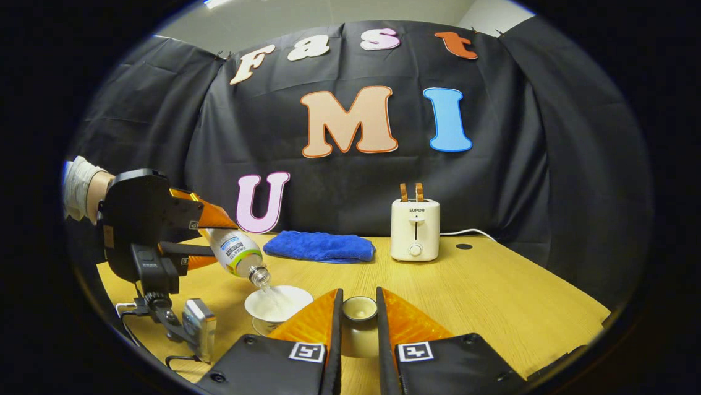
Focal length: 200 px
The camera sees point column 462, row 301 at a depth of 0.252m.
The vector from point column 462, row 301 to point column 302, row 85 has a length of 1.068m.
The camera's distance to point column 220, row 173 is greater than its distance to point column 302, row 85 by 0.140m.
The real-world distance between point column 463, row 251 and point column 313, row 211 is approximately 0.619m.
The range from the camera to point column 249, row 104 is 0.874m.
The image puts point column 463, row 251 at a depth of 0.501m.
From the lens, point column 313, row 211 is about 0.847m away.
